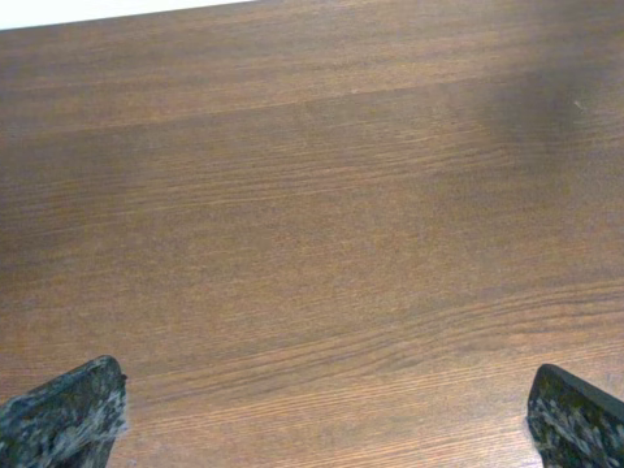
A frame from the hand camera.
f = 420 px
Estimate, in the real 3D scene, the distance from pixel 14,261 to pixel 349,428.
approximately 33.1 cm
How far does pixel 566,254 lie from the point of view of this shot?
approximately 37.7 cm
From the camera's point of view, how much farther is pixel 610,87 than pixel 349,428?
approximately 10.2 cm
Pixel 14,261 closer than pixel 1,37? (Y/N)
Y
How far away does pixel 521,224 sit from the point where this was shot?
approximately 38.9 cm
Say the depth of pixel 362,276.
approximately 37.7 cm
